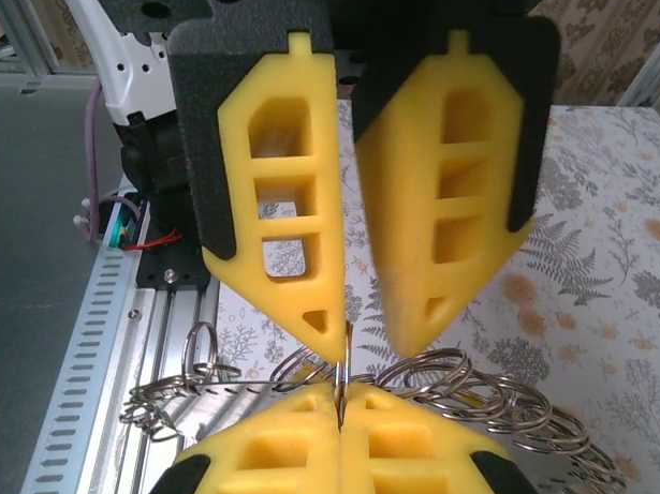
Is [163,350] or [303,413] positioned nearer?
[303,413]

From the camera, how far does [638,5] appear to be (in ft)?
2.13

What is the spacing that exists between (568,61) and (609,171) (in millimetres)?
245

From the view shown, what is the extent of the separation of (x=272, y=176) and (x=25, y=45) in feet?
2.40

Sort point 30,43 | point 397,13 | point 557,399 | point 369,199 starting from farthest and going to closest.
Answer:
point 30,43
point 557,399
point 369,199
point 397,13

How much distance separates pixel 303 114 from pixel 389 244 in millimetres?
38

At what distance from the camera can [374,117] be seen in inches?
4.06

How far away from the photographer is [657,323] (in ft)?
1.45

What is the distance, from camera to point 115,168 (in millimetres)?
529

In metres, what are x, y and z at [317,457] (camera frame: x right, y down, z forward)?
(-0.002, 0.032, 0.064)

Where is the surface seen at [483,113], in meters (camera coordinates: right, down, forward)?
(0.029, -0.026, 0.079)

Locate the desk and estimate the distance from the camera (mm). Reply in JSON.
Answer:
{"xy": [615, 300], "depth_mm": 456}

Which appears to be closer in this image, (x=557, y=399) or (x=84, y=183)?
(x=557, y=399)

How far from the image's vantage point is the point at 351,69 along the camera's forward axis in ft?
0.38

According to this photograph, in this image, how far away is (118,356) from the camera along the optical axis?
1.245 feet

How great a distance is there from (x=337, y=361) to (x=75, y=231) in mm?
469

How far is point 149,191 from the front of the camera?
1.282 ft

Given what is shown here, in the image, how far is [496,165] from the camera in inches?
3.21
